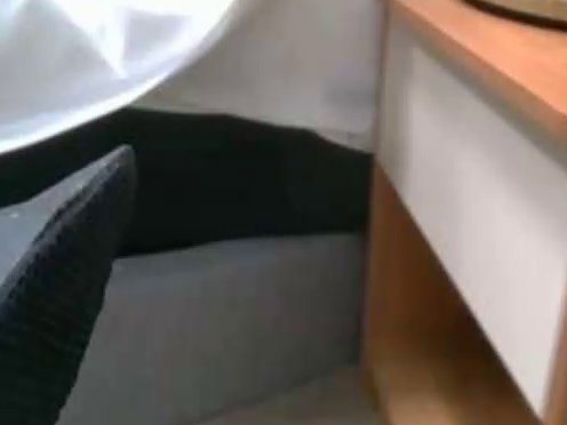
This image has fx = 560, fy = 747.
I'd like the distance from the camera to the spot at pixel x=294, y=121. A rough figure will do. 72 centimeters.
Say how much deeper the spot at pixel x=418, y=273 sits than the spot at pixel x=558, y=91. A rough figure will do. 45 centimeters.
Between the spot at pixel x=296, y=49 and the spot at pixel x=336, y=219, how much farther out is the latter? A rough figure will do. 13 centimeters.
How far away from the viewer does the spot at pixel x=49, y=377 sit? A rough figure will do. 10 centimeters.
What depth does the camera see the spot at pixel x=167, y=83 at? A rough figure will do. 64 centimeters.
